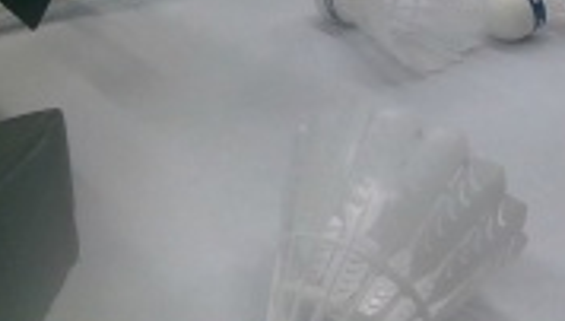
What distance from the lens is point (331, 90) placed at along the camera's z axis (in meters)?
0.281

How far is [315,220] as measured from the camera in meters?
0.152

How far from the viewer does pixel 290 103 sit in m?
0.276

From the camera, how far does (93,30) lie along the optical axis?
0.344 m

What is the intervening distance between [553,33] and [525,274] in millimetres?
161

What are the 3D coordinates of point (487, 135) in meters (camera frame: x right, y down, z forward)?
(0.075, -0.009, 0.248)

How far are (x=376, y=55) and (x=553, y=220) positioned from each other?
4.89 inches

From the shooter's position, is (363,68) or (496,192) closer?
(496,192)

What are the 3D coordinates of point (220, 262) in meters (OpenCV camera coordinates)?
(-0.017, 0.029, 0.204)

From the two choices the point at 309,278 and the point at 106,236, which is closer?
the point at 309,278

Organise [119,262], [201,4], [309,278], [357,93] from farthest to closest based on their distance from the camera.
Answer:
[201,4]
[357,93]
[119,262]
[309,278]

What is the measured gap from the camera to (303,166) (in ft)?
0.545

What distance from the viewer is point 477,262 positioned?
0.157 metres

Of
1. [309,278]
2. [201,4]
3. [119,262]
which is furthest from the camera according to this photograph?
[201,4]

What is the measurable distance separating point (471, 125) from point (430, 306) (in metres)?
0.116

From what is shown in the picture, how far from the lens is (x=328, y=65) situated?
30.0 cm

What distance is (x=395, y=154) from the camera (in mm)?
153

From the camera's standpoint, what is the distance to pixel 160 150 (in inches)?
9.98

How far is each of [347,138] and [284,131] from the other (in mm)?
103

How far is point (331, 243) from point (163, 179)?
0.338 feet

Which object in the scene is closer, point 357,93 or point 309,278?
point 309,278

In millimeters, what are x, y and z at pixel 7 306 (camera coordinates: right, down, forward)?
(-29, 15, 77)

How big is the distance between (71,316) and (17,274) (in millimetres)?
121
